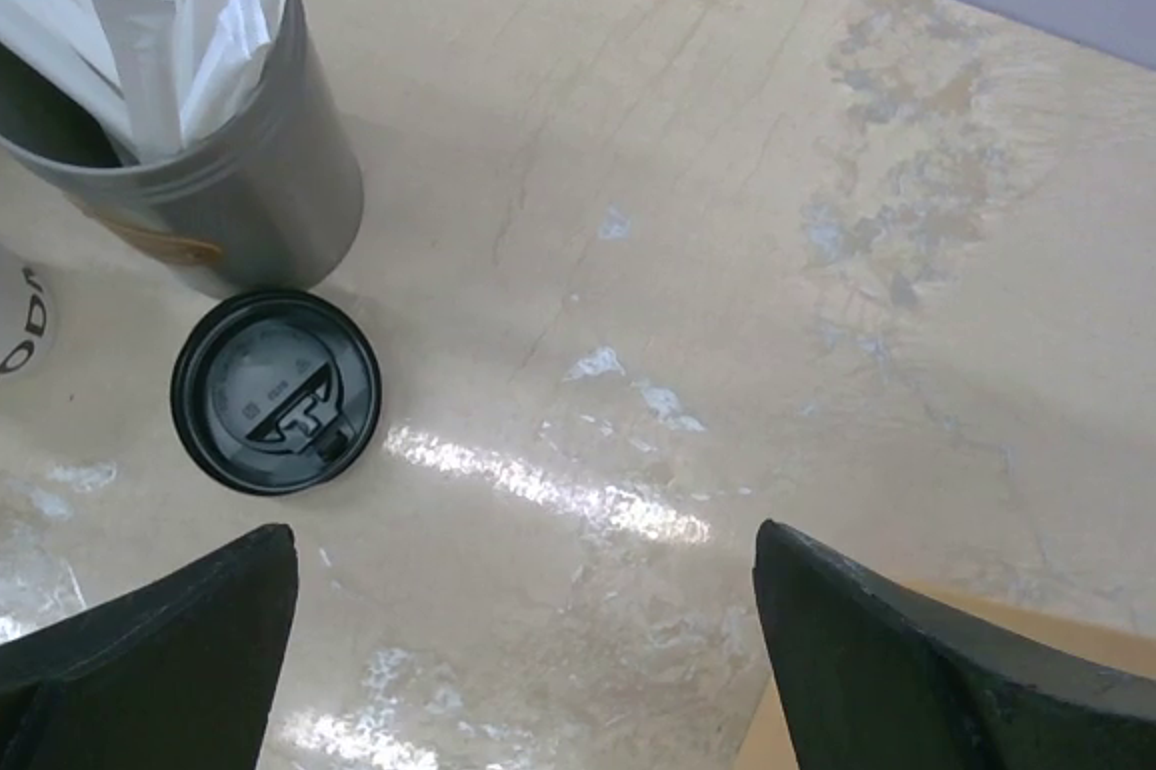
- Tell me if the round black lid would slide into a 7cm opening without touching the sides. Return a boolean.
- False
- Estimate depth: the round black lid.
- 36.1cm.
